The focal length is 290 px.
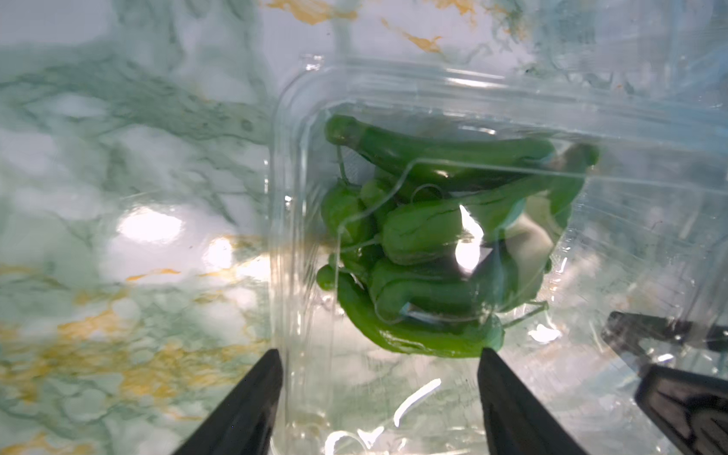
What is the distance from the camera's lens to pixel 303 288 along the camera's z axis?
15.4 centimetres

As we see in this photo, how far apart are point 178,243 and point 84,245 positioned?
0.107 ft

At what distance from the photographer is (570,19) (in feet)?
0.472

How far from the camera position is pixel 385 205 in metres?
0.125

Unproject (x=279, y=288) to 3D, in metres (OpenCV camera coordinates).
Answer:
(-0.042, 0.028, 0.151)

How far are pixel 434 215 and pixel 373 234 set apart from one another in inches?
1.09

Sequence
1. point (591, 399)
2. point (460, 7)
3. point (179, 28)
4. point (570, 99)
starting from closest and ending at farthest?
1. point (179, 28)
2. point (460, 7)
3. point (570, 99)
4. point (591, 399)

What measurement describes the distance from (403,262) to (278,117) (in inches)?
3.13

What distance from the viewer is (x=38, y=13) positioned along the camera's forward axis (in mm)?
94

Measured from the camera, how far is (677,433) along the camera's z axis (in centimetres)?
10.1

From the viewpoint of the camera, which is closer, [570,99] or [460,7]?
[460,7]

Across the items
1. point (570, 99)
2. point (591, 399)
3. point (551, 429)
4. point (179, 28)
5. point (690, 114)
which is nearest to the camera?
point (551, 429)

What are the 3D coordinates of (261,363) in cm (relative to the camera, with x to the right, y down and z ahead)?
(-2.9, 3.6, 8.9)

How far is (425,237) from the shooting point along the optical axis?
11.8 centimetres

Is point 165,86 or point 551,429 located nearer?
point 551,429

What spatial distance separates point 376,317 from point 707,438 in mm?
118

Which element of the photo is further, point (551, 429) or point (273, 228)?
point (273, 228)

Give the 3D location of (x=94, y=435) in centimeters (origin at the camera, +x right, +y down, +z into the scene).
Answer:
(-12.7, 9.1, 15.1)

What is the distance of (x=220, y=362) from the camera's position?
0.156 meters

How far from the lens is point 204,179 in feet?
0.407

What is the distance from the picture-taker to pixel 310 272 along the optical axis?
0.499 ft

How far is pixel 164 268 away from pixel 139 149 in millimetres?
49

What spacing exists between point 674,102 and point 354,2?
22.8 cm
